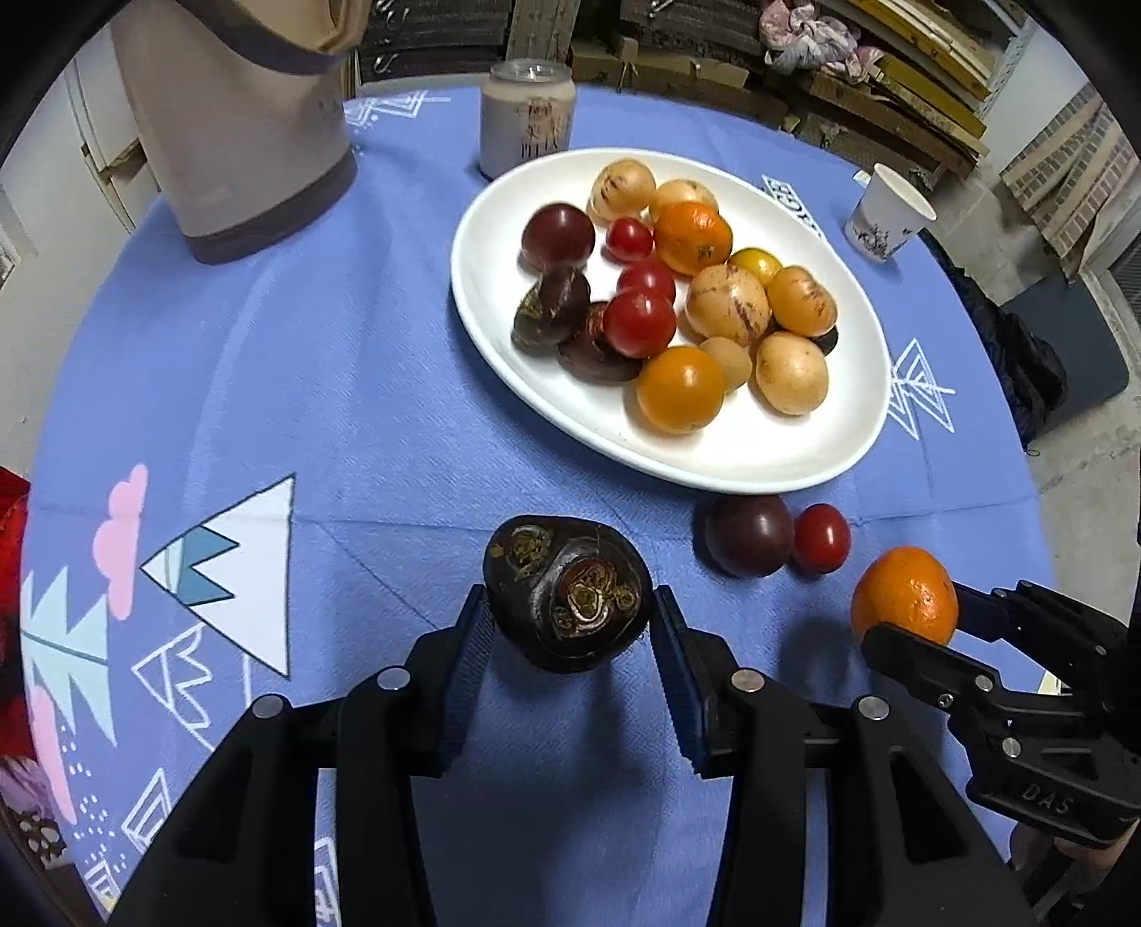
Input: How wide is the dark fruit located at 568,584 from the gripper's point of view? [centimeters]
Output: 4.4 centimeters
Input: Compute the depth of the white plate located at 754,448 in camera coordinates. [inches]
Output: 7.9 inches
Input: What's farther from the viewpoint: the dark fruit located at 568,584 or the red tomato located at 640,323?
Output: The red tomato
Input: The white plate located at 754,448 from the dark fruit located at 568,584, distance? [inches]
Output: 5.4 inches
